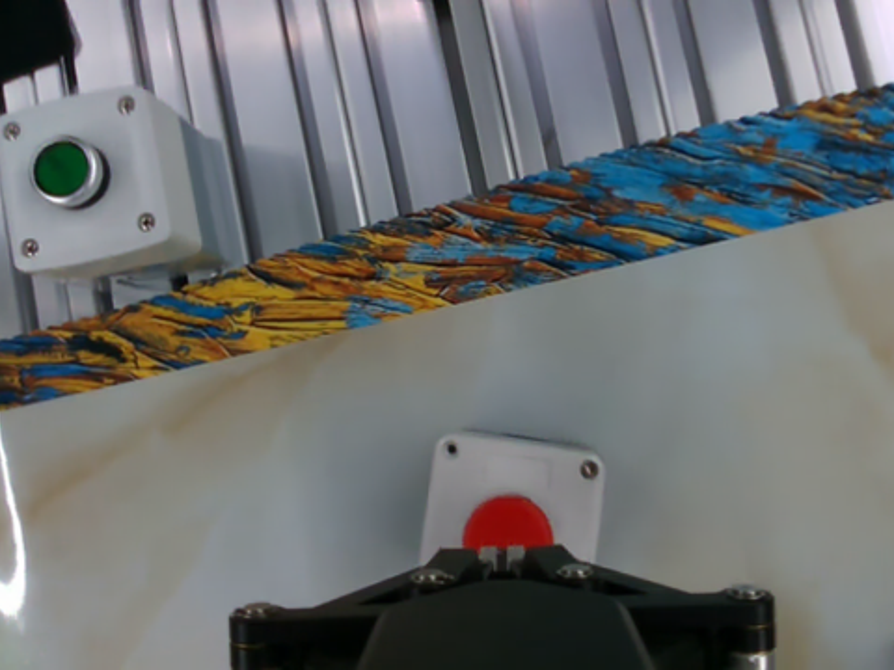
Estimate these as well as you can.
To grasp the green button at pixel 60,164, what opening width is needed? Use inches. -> 0.9 inches
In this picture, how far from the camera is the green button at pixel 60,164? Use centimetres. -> 35.4 centimetres
